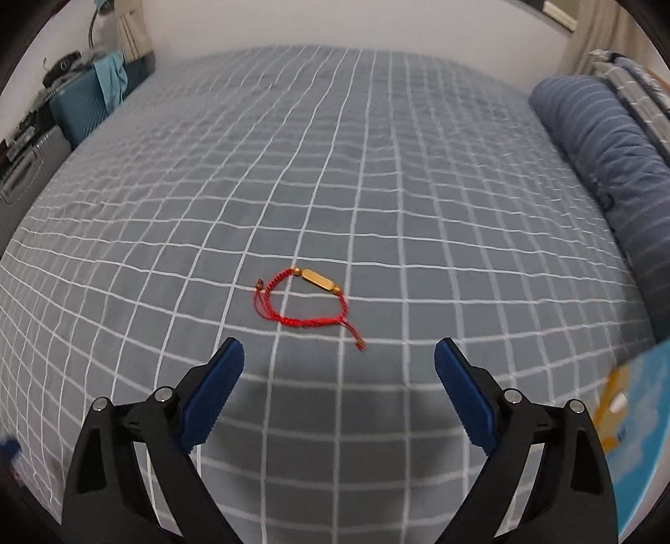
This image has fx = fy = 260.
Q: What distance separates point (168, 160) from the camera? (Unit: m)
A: Approx. 0.331m
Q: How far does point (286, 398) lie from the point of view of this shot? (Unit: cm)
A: Approx. 16.1cm
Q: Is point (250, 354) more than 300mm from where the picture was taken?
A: No
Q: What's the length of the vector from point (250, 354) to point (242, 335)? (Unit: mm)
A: Approx. 17mm
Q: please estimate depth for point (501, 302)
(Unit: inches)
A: Approx. 8.5in
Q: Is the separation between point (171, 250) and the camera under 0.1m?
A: No
